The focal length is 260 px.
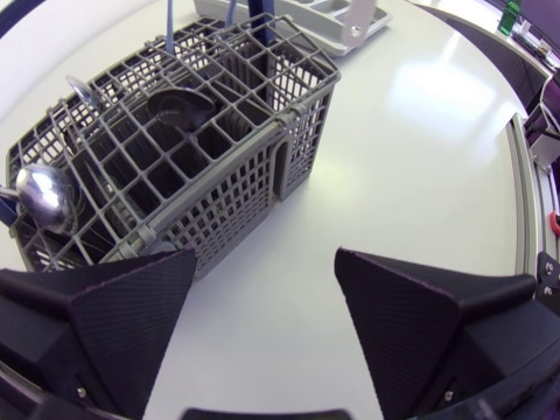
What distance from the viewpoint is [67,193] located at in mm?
92

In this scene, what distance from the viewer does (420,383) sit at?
48 millimetres

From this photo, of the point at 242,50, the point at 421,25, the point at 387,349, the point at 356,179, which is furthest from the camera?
the point at 421,25

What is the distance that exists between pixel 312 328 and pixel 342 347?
0.03 meters

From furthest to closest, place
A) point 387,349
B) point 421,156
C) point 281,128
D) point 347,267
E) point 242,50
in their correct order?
1. point 421,156
2. point 242,50
3. point 281,128
4. point 347,267
5. point 387,349

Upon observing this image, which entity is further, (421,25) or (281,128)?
(421,25)

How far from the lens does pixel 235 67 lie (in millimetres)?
162

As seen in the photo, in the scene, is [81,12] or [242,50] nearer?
[242,50]

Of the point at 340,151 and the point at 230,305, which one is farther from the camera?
the point at 340,151

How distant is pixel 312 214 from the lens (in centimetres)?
24.3

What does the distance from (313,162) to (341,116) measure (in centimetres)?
10.1

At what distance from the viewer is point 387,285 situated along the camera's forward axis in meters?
0.07

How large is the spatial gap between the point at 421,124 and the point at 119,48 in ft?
1.78

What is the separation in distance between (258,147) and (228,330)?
144mm

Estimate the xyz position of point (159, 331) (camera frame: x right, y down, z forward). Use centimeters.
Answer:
(-3.8, 4.1, 7.3)

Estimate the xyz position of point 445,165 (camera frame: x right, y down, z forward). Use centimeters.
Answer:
(20.6, -5.2, 28.0)

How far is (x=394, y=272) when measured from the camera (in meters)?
0.06

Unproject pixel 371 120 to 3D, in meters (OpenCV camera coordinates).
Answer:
(0.115, -0.109, 0.302)

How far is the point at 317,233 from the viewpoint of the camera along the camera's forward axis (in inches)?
9.23

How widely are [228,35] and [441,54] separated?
51.5 cm

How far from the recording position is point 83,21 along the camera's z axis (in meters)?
0.36

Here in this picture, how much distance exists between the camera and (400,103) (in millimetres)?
323

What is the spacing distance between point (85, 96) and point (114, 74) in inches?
2.24
